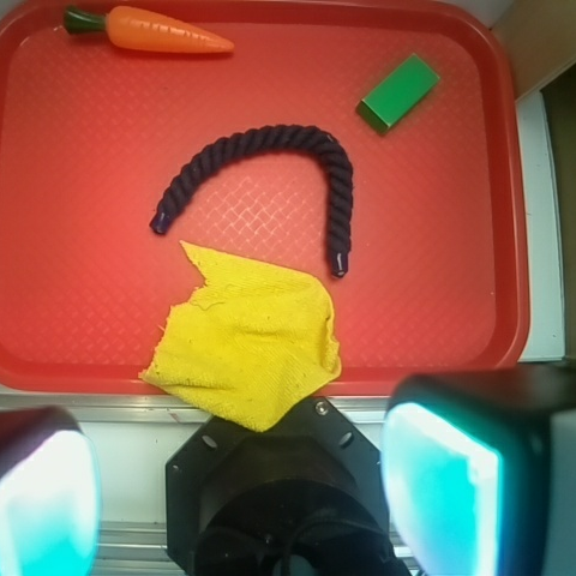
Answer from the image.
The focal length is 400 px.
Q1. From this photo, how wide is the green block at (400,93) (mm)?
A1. About 30 millimeters across.

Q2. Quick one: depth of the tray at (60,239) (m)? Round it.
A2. Its depth is about 0.28 meters.

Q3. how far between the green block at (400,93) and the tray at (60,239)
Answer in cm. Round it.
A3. I get 27 centimeters.

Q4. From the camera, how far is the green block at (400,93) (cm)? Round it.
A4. Somewhere near 29 centimeters.

